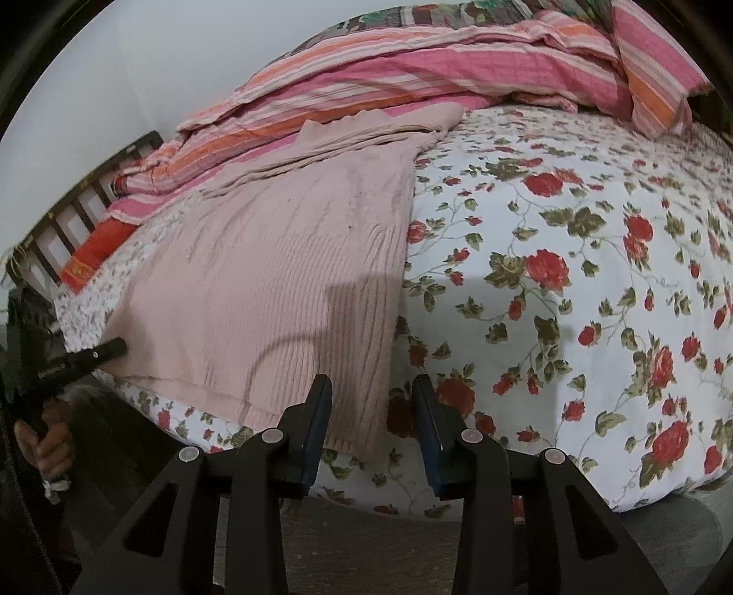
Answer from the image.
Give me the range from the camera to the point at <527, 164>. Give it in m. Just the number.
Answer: 0.147
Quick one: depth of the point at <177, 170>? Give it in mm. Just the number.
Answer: 615
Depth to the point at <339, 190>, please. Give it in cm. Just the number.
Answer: 18.3
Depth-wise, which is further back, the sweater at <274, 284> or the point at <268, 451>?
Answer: sweater at <274, 284>
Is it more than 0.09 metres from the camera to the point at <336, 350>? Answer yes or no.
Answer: yes
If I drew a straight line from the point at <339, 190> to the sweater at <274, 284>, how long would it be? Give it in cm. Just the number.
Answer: 8.1
